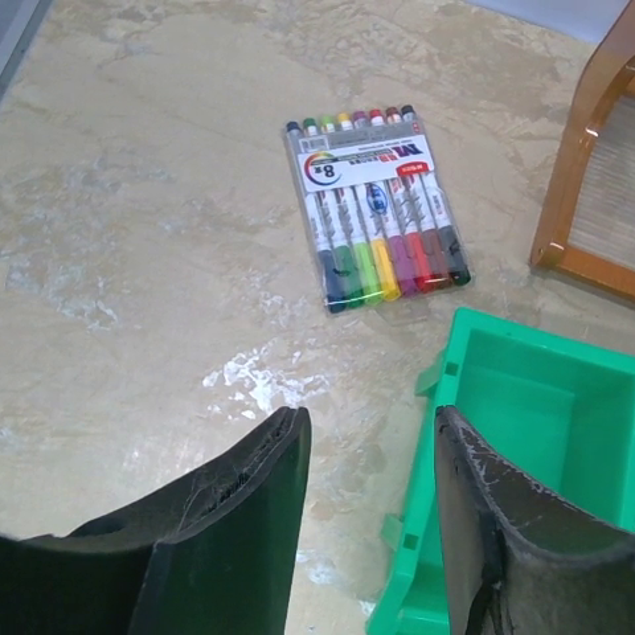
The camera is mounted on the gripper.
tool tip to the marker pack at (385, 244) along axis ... 0.22 m
